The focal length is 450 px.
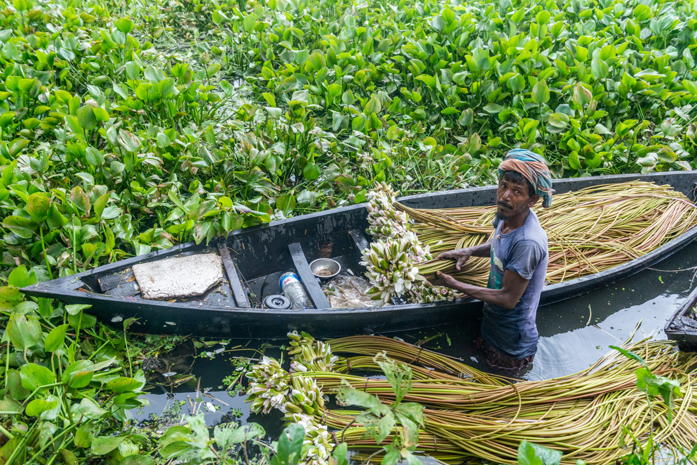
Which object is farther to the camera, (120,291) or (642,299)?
(642,299)

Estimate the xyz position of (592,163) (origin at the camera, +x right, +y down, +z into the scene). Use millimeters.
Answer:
(2034, -577, 3783)

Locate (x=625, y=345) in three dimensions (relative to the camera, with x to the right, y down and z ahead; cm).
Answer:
(172, 70, 281)

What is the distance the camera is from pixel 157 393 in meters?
2.43

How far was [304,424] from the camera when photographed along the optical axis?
1.94 m

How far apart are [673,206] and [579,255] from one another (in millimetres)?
1112

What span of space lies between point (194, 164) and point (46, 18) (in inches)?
135

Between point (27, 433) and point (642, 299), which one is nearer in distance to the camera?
point (27, 433)

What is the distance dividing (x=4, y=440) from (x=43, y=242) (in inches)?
41.1

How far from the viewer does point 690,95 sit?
13.5 feet

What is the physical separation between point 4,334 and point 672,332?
3.32 metres

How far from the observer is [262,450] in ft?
5.30

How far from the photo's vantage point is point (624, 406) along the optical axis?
224 centimetres

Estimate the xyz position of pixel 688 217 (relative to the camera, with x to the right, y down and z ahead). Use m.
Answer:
(2.62, -0.11, 3.50)

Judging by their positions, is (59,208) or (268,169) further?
(268,169)

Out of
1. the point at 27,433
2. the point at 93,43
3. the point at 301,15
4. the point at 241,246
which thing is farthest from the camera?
the point at 301,15

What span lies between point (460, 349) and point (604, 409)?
83 centimetres

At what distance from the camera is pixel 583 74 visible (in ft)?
13.8

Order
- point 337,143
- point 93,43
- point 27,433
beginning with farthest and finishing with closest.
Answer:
point 93,43, point 337,143, point 27,433

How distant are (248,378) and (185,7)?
6.11 meters

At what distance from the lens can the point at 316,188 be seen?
3.65 meters

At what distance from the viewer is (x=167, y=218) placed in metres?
2.96

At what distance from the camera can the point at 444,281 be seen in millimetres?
2467
